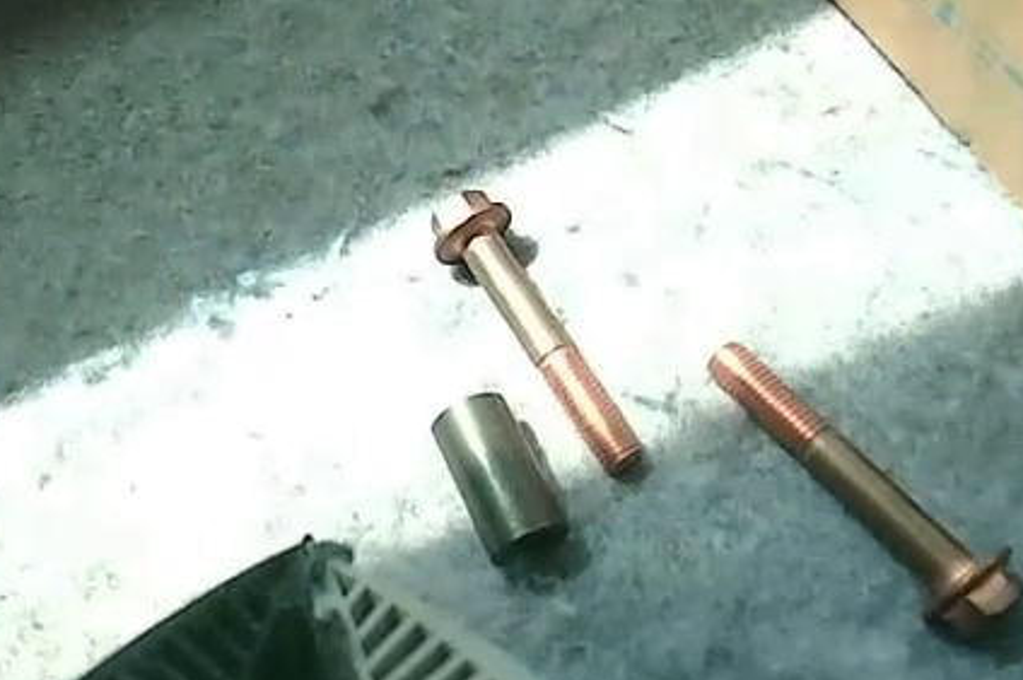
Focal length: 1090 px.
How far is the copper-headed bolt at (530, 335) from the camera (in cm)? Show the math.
Real size ≈ 6.9 cm
Endpoints: (457, 205), (606, 470)
Apparent size = √((606 - 457)² + (470 - 205)²) = 304 px
Depth = focal length × real size / apparent size = 1090 × 6.9 / 304 = 24.7 cm
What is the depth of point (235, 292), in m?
0.274
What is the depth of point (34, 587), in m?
0.252
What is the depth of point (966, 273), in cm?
23.9
